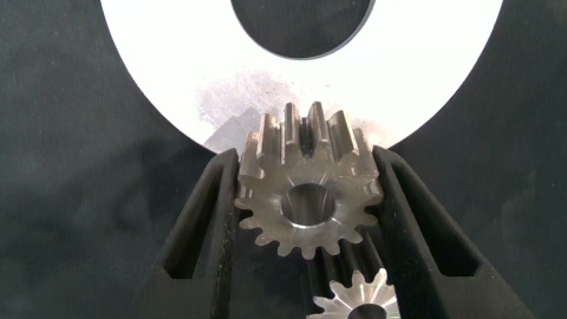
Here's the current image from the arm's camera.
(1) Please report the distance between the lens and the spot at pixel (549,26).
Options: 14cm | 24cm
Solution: 14cm
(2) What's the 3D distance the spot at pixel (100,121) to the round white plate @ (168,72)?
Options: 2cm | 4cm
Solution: 4cm
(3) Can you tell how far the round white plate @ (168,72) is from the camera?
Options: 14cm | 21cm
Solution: 14cm
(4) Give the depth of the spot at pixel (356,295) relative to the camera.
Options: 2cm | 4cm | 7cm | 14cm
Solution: 14cm
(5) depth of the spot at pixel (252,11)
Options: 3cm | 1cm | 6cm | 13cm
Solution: 13cm
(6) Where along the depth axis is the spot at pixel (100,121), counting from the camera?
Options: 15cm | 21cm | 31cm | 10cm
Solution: 15cm
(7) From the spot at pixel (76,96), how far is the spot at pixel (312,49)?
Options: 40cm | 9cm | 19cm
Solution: 9cm
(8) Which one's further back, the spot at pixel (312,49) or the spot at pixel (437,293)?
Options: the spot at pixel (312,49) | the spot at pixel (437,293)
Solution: the spot at pixel (312,49)
